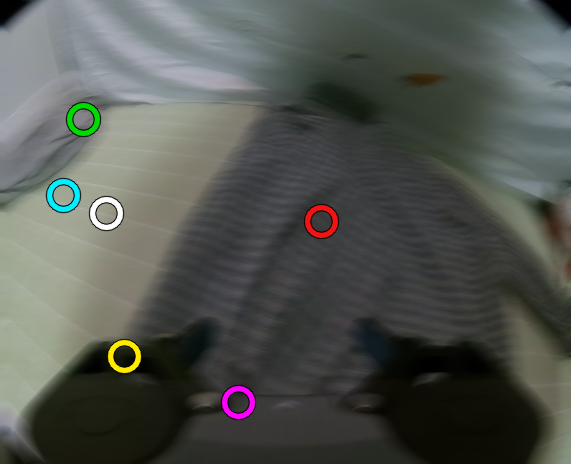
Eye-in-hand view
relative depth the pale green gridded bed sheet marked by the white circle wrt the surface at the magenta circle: 21.3 centimetres
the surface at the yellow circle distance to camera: 7.7 centimetres
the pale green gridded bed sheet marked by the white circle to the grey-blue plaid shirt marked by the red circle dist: 25.7 centimetres
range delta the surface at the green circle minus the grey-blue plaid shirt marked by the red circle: 11.6 centimetres
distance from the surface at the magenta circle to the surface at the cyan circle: 40.7 centimetres
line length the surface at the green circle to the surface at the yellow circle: 57.4 centimetres
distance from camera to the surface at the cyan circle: 28.0 centimetres
